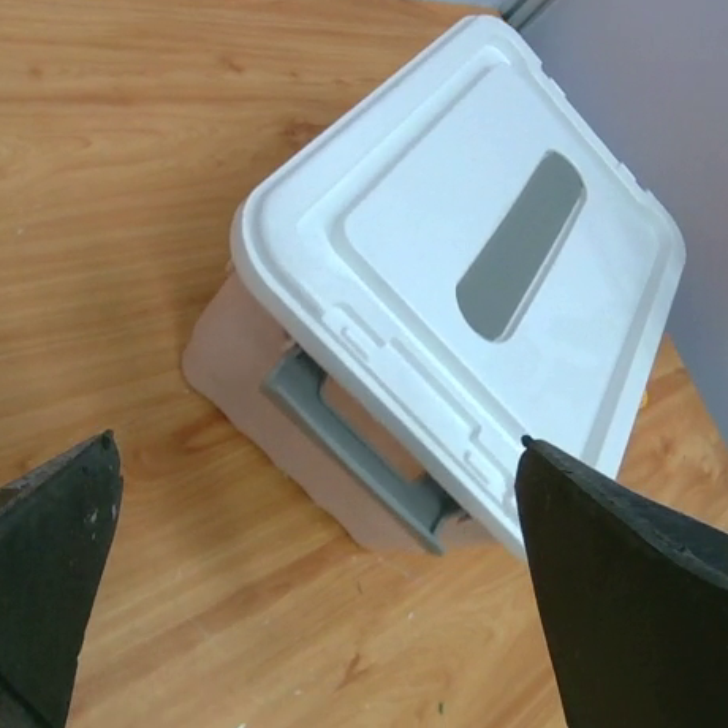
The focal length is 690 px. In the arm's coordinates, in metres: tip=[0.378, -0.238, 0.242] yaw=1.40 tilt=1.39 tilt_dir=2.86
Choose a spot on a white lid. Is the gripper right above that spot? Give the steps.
White lid: at (366, 227)
Going straight down, the gripper lands at: (76, 595)
Error right in the image: about 0.063 m
Error up in the image: about 0.137 m
Image right, in the arm's axes = (cos(yaw), sin(yaw)) = (cos(1.40), sin(1.40)) = (0.170, 0.985)
Image up, in the arm's axes = (-sin(yaw), cos(yaw)) = (-0.985, 0.170)
Move = error right * image right + error up * image up = 0.063 * (0.170, 0.985) + 0.137 * (-0.985, 0.170) = (-0.124, 0.085) m
Goal = tip + move = (0.378, -0.238) + (-0.124, 0.085) = (0.254, -0.153) m
Distance to move = sqrt((-0.124)^2 + 0.085^2) = 0.150 m
Lined up (within 0.02 m)? 0.150 >= 0.02, so no
